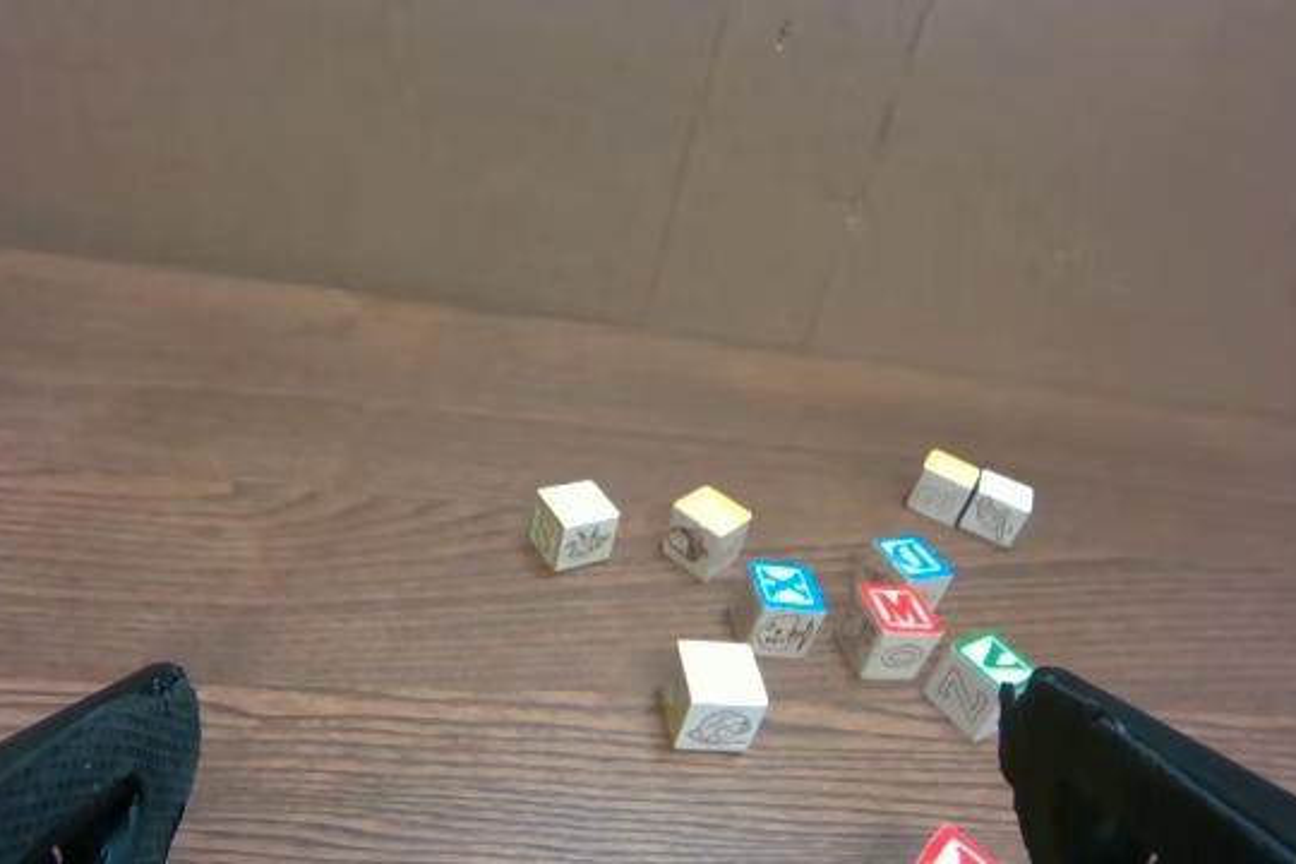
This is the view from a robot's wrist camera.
deeper of the pale wooden block at pixel (714, 694) and the bird block at pixel (776, 603): the bird block
